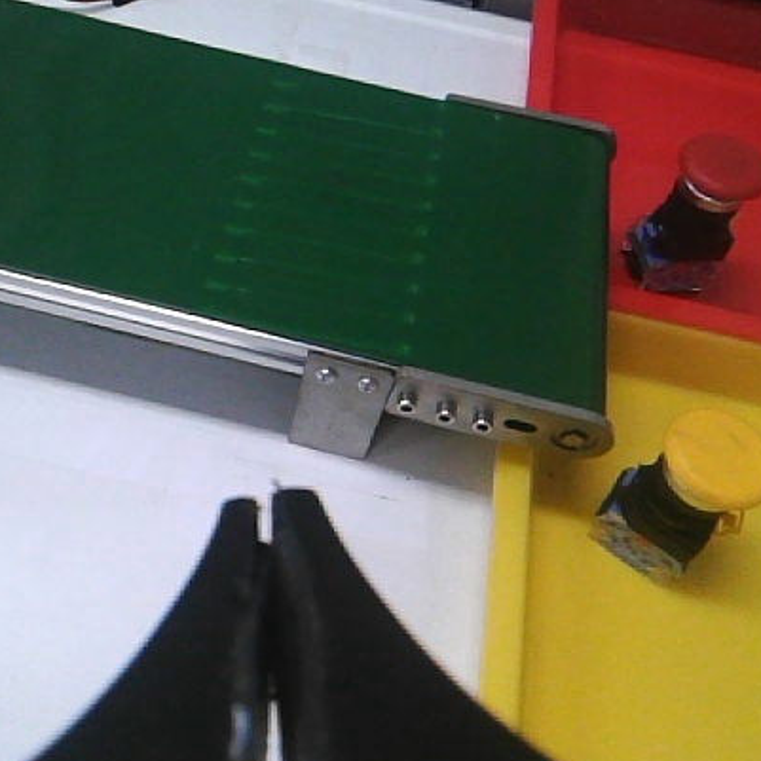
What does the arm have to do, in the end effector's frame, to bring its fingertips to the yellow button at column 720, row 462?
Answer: Right by 5.9 inches, down by 3.5 inches and forward by 7.2 inches.
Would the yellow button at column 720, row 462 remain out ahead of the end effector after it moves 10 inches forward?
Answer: No.
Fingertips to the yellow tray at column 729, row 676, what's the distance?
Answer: 12.2 inches.
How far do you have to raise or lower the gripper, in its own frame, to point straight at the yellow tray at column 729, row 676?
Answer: Down by 7.1 inches.
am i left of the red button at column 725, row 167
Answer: Yes.
